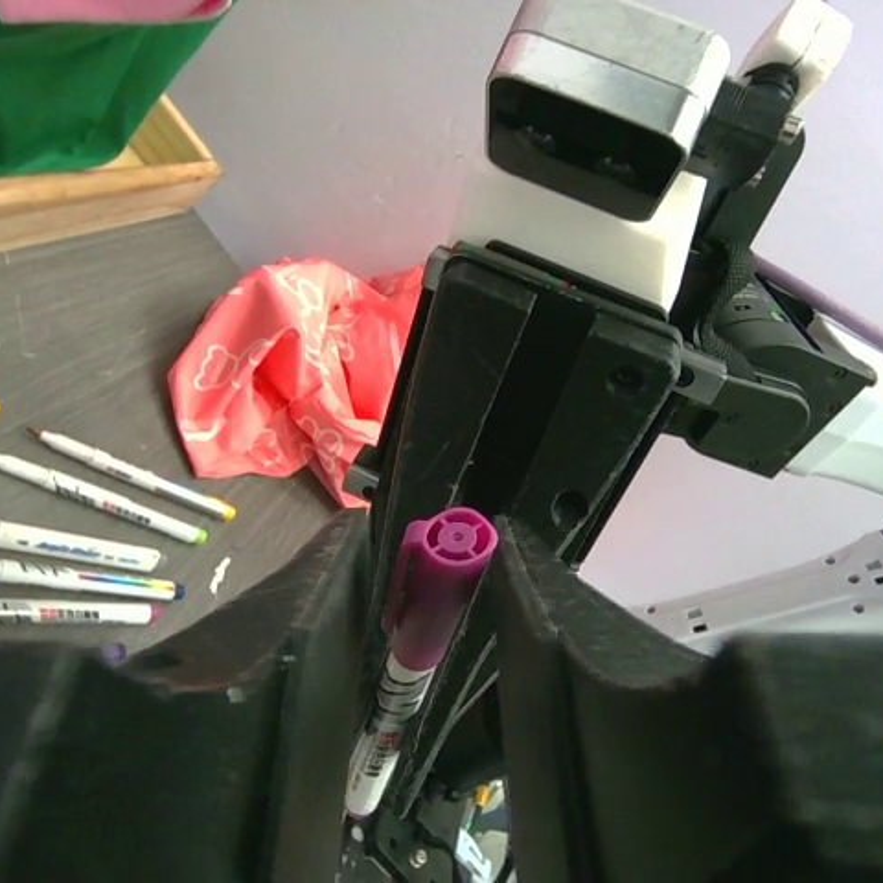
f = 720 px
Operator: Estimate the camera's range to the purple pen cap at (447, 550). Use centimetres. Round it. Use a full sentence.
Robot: Looking through the camera, the purple pen cap at (447, 550) is about 12 cm away.
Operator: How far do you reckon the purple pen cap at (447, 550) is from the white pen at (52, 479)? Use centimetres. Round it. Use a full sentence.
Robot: The vector from the purple pen cap at (447, 550) to the white pen at (52, 479) has a length of 32 cm.
